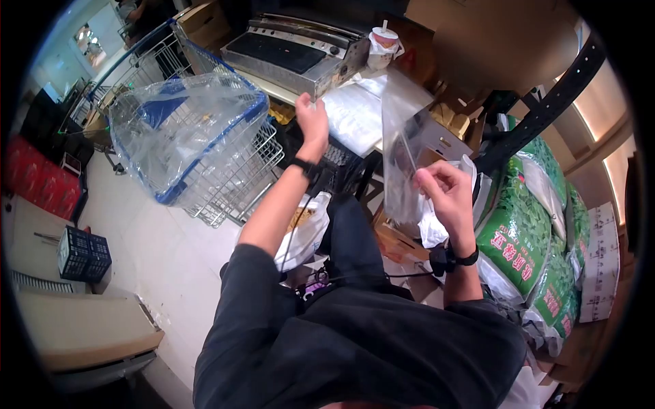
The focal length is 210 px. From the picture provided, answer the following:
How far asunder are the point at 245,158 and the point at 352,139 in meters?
0.309

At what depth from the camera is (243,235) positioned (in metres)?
0.356

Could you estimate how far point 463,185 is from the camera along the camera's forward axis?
25.4 centimetres

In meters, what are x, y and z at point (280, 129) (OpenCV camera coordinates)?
(-0.179, -0.330, 0.867)

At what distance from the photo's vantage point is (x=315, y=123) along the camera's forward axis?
0.407 m

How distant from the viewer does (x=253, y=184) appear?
716 millimetres

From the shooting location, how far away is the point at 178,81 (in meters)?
0.485

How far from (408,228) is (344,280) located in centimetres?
42.3

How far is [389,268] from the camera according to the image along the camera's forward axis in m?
1.211

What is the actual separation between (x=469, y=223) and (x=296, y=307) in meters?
0.530

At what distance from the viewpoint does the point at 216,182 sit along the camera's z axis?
530 millimetres

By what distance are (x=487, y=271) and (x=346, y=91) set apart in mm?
812

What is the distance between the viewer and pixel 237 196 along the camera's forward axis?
0.693 meters

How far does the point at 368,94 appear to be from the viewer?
0.586m

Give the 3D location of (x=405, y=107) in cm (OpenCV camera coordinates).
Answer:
(27.4, -31.5, 58.5)

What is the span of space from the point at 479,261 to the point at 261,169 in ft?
2.817

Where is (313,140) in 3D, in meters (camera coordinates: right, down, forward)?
(-0.015, -0.127, 0.404)
